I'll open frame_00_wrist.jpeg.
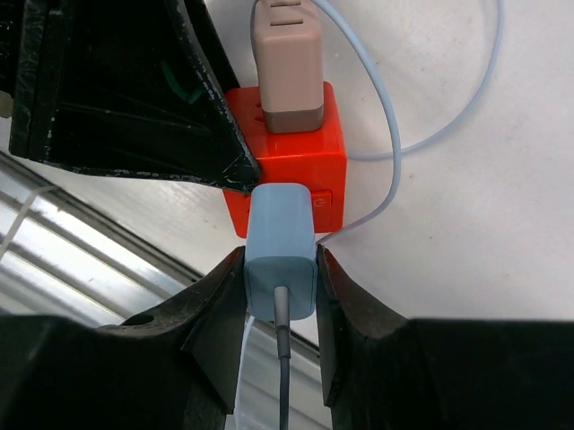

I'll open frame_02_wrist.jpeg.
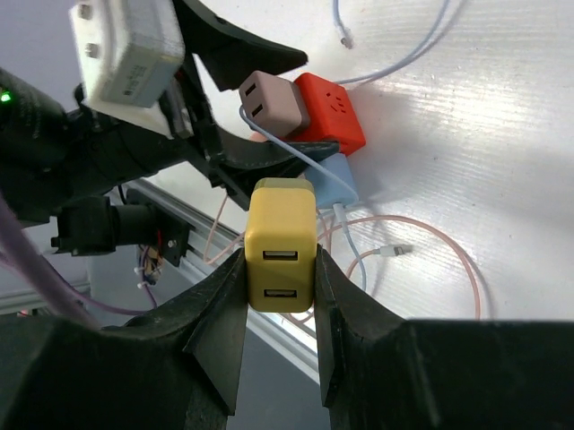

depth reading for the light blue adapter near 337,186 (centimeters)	28.0
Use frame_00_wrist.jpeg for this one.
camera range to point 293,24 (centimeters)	12.8
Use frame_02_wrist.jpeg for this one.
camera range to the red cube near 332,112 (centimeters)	28.2
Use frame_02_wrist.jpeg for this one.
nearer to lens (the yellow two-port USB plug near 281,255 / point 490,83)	yellow two-port USB plug near 281,255
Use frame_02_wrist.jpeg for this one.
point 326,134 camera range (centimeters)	26.7
